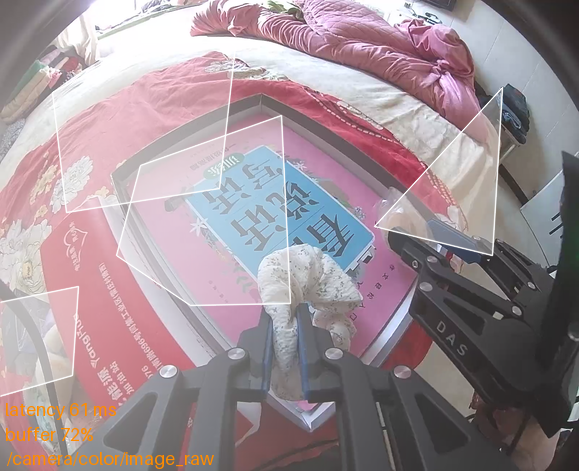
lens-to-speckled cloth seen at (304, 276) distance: 12.5 centimeters.
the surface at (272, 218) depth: 20.1 centimeters.
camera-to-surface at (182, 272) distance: 17.3 centimeters.
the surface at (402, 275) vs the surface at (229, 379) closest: The surface at (229, 379).
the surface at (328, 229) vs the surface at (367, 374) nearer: The surface at (367, 374).
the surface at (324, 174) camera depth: 23.1 centimeters.
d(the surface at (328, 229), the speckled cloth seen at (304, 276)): 9.0 centimeters.
